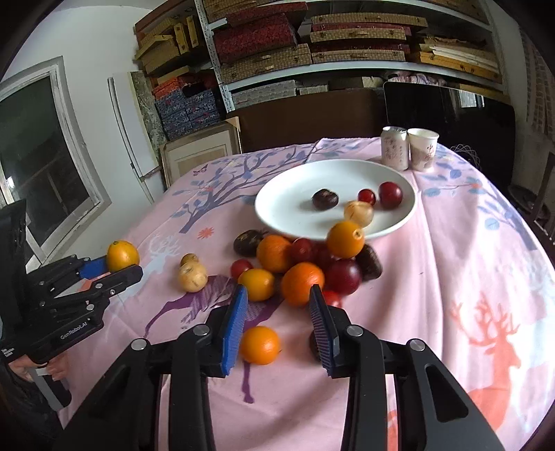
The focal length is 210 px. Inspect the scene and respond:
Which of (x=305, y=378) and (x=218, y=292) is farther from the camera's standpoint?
(x=218, y=292)

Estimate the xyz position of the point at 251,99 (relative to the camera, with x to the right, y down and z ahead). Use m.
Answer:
(-0.169, -0.835, 1.098)

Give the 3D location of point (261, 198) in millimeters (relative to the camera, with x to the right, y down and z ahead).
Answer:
(-29, -64, 348)

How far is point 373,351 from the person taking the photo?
6.2 centimetres

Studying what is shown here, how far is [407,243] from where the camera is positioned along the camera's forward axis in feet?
0.794

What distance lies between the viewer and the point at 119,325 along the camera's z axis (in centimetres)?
23.2

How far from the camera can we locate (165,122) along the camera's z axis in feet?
4.269

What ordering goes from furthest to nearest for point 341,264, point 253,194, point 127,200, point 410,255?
1. point 127,200
2. point 253,194
3. point 410,255
4. point 341,264

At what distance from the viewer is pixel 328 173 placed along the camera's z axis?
1.332ft

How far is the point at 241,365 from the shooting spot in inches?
6.92

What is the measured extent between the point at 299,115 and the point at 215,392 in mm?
1239

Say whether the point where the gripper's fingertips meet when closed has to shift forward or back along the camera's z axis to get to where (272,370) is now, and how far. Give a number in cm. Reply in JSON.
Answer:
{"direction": "forward", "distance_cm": 3.7}

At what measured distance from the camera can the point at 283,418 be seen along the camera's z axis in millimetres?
127

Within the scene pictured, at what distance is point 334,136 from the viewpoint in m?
1.075

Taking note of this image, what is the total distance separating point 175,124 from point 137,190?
1.875 feet

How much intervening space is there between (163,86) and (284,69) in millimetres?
929

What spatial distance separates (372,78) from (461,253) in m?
1.203

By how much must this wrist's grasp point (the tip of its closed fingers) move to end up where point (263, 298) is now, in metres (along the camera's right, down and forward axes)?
(-0.017, 0.028, 0.091)

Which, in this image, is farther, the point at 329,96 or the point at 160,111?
the point at 160,111

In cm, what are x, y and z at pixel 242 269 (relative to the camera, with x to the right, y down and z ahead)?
(-4.2, 3.7, 24.6)

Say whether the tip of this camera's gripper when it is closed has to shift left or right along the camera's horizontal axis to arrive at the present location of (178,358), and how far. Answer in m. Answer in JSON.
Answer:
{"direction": "left", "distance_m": 0.036}

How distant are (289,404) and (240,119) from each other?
1.345m

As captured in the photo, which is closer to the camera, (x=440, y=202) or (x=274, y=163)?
(x=440, y=202)

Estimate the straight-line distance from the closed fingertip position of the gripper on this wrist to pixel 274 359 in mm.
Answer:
80

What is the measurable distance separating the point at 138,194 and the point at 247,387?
1.507m

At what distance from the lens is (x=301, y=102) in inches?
39.98

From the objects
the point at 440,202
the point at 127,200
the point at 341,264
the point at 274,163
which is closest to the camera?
the point at 341,264
